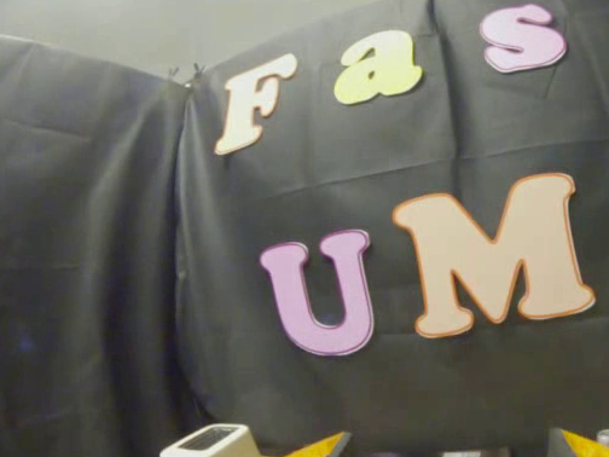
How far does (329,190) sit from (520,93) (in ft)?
1.564

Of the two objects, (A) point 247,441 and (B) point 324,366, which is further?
(B) point 324,366

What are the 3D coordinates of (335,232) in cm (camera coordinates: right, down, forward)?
(6.7, 1.0, 86.1)

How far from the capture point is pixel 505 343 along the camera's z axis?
63.7 centimetres

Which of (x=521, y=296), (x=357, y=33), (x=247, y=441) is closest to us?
(x=521, y=296)

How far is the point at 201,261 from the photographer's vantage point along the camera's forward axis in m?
1.097

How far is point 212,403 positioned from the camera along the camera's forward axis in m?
1.034

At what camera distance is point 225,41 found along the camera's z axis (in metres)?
1.300

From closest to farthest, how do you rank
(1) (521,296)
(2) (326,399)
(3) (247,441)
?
(1) (521,296) → (3) (247,441) → (2) (326,399)

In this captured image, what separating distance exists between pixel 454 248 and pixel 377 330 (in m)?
0.252

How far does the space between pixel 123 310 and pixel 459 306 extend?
35.58 inches

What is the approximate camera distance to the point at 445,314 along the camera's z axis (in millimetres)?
702

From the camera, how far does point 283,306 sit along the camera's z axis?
916 mm

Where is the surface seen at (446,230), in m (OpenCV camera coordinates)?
(0.268, 0.001, 0.719)

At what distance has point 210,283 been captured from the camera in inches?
41.84

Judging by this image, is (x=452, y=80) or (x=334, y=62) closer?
(x=452, y=80)

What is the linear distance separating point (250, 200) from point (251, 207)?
0.076 ft

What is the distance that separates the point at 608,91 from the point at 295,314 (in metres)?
0.884

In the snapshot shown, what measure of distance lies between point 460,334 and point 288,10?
1.252 meters

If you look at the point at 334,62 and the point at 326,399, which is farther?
the point at 334,62

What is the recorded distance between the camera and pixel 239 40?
1.258 metres

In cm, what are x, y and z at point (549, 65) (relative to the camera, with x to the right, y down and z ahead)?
(47.1, -42.7, 66.5)

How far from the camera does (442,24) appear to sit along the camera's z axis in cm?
82.6
